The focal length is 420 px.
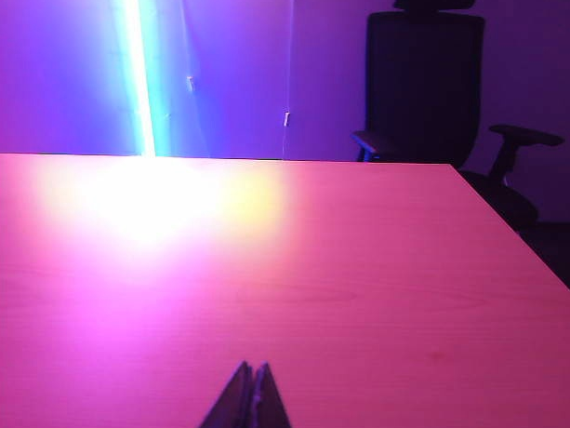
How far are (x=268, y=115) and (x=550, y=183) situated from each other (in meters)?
1.419

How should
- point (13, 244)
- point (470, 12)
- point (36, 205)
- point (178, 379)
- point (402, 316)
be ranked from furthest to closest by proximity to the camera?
point (470, 12) > point (36, 205) > point (13, 244) > point (402, 316) > point (178, 379)

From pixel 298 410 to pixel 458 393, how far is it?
113 mm

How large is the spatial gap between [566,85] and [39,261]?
2117 mm

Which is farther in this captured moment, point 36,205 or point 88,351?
point 36,205

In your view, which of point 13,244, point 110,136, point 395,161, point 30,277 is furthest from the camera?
point 110,136

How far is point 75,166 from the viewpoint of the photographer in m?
0.691

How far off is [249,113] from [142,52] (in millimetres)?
489

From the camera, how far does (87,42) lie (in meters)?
1.750

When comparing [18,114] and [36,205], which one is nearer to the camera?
[36,205]

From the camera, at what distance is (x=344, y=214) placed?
546 millimetres

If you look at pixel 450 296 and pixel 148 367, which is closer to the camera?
pixel 148 367

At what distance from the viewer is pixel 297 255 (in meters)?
0.456

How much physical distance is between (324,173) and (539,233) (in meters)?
2.050

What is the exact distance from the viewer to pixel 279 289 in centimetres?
40.0

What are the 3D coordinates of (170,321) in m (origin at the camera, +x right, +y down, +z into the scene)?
(-0.096, 0.090, 0.359)

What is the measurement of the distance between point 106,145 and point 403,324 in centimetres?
187.2

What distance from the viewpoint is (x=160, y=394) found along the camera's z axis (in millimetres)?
294

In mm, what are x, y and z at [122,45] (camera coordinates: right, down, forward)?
(-661, -686, 1749)

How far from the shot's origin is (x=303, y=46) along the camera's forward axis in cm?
172.8

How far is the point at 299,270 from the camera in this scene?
43.0 cm

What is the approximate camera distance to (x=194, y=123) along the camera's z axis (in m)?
1.882

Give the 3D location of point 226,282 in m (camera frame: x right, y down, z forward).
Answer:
(-0.057, 0.066, 0.410)
